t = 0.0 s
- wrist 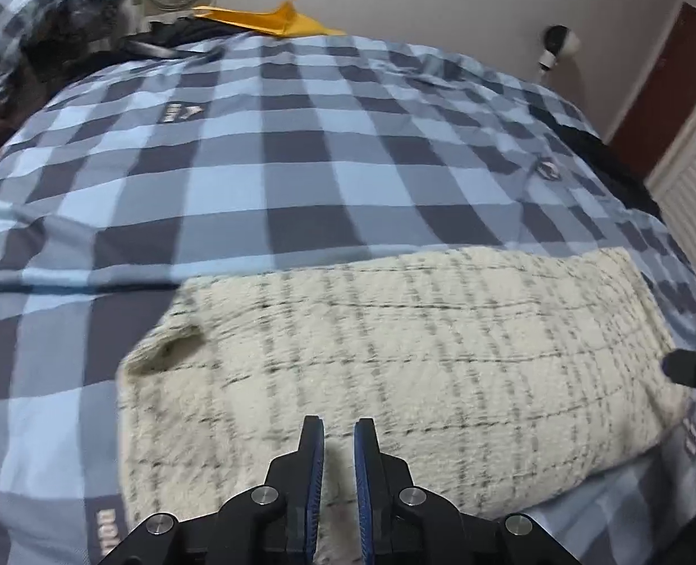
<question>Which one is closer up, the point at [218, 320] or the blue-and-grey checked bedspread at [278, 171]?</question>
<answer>The point at [218, 320]</answer>
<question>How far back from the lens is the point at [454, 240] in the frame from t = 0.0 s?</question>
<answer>13.4 in</answer>
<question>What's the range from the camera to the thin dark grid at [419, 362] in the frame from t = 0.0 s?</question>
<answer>7.8 in</answer>
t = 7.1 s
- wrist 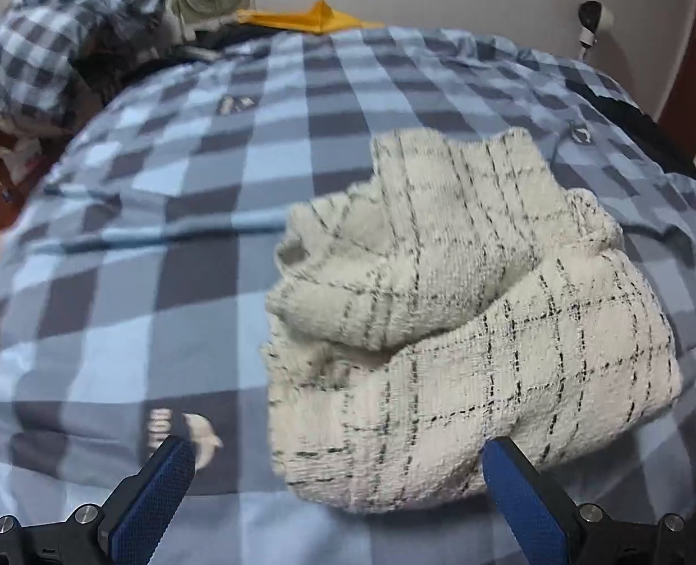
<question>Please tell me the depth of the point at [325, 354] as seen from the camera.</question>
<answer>6.9 in</answer>
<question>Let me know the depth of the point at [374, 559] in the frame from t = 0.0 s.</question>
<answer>2.5 in</answer>
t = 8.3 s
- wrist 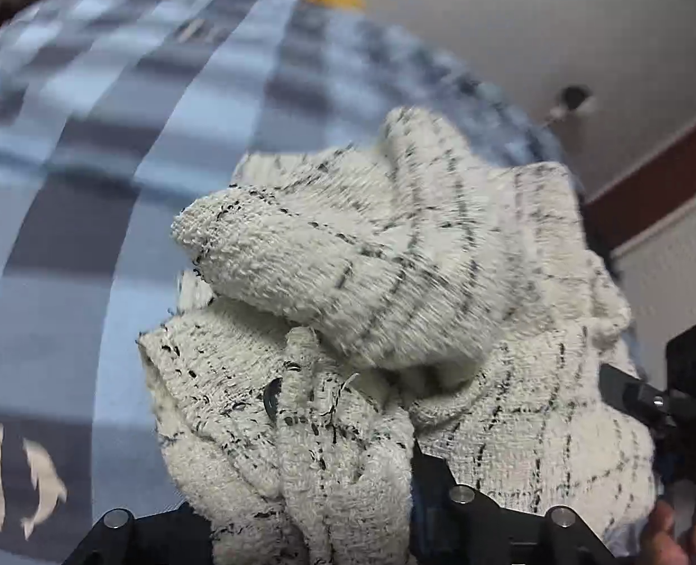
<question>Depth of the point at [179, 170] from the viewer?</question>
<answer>8.7 in</answer>
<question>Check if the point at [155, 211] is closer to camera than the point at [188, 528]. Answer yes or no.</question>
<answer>No</answer>
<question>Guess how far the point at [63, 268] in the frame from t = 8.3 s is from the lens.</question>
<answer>5.7 in</answer>
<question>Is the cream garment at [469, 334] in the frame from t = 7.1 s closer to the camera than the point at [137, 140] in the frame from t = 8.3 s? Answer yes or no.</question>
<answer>Yes</answer>
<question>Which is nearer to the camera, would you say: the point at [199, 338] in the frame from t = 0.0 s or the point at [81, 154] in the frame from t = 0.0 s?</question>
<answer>The point at [199, 338] in the frame from t = 0.0 s</answer>
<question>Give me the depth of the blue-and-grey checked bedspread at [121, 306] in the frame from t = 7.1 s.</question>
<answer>10.5 in</answer>
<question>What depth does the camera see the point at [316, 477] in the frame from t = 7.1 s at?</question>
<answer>5.3 in</answer>
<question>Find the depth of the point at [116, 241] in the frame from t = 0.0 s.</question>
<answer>10.1 in</answer>
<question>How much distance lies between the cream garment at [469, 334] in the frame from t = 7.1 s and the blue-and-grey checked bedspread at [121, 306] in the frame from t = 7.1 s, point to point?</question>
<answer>11.3 in</answer>
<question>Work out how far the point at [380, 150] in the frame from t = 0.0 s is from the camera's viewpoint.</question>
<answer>16.9 in</answer>
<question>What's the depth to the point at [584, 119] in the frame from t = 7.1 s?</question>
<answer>21.5 in</answer>
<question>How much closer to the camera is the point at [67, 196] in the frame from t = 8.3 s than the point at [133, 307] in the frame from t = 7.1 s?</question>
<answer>3.9 in</answer>
